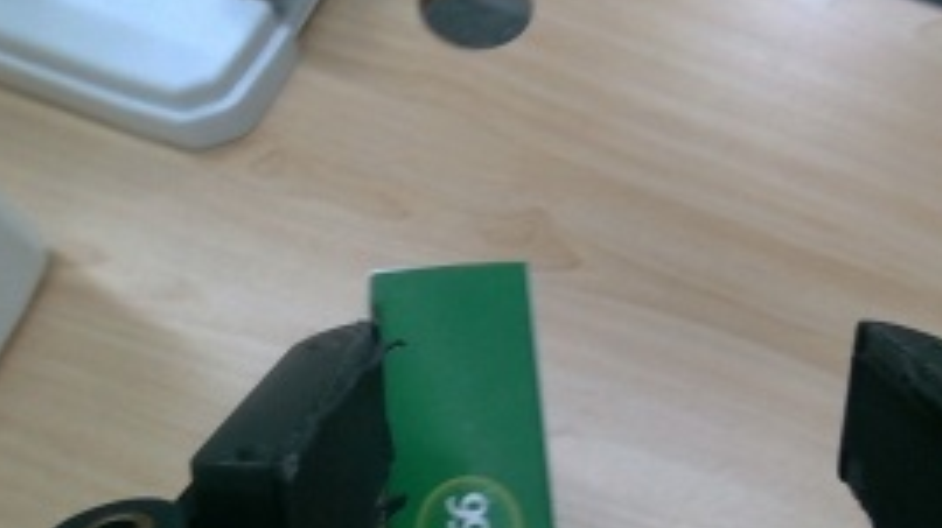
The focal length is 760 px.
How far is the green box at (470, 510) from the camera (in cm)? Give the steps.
Real size ~ 2.4 cm
Edge pixels: (396, 516), (549, 505)
Size in the image = sqrt((549 - 396)**2 + (516 - 505)**2) = 153 px
Depth = focal length * real size / size in the image = 760 * 2.4 / 153 = 11.9 cm
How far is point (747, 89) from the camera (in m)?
0.32
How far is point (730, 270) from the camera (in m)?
0.29
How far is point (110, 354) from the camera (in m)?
0.26
